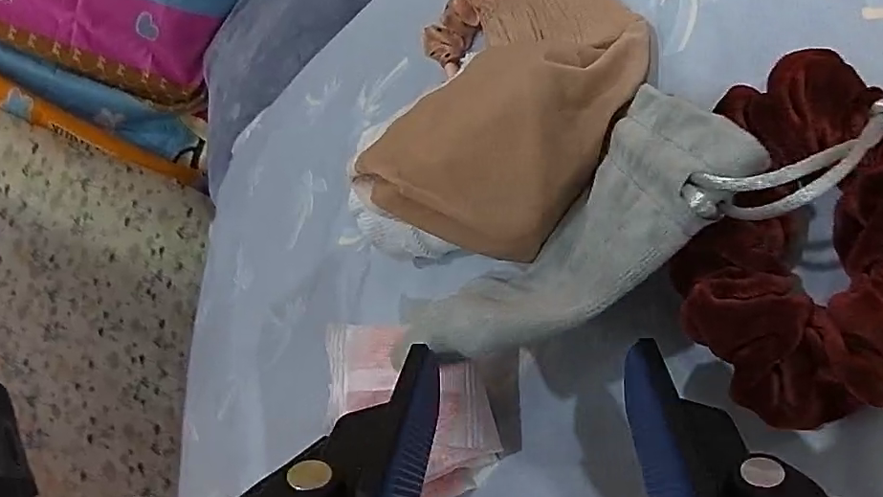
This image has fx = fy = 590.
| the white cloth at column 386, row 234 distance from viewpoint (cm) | 21 |
